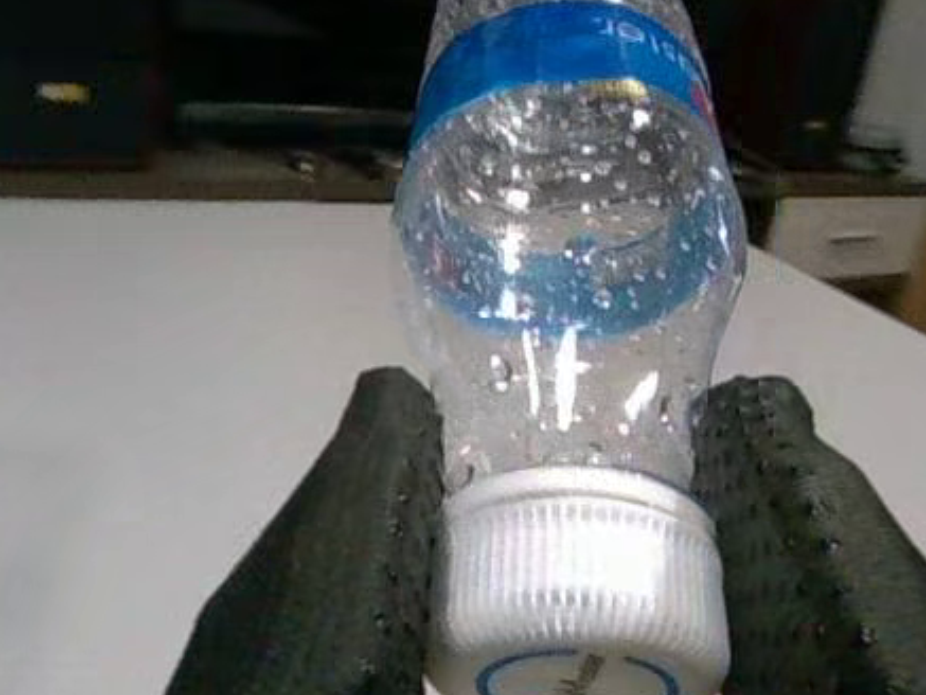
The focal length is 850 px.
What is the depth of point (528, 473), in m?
0.083
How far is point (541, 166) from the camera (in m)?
0.112
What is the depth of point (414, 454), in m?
0.081
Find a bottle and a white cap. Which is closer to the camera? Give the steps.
Bottle: at (568, 215), depth: about 11.0 cm
White cap: at (581, 607), depth: about 7.4 cm
Compare the depths: 7.4 < 11.0
Closer: white cap
